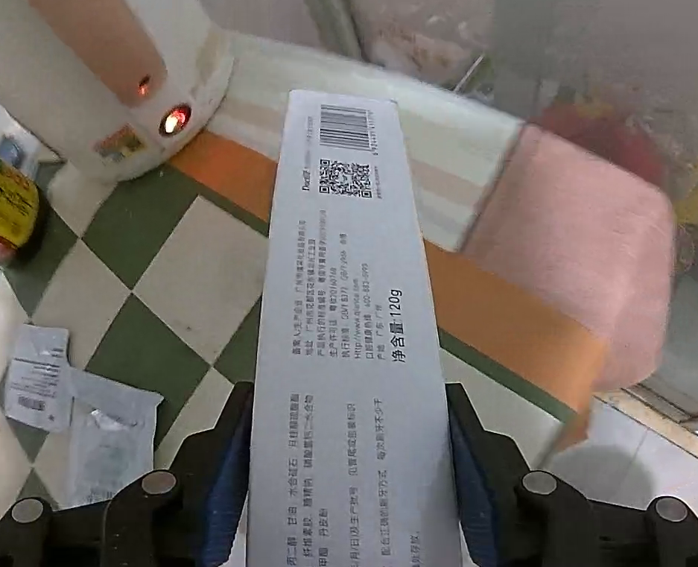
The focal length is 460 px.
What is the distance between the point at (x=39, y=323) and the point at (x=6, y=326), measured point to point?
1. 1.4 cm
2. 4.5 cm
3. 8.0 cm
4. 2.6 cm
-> 2
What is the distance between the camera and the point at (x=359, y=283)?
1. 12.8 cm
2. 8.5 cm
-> 1
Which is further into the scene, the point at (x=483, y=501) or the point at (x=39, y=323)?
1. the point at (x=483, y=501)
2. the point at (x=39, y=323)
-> 2
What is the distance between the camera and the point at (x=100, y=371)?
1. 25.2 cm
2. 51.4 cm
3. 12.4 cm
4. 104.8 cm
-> 1
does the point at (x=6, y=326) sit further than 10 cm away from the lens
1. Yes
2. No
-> 1
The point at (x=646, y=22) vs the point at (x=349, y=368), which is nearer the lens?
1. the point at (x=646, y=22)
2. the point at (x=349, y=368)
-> 2
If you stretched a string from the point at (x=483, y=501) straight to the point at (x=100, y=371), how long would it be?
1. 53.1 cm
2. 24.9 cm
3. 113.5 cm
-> 2
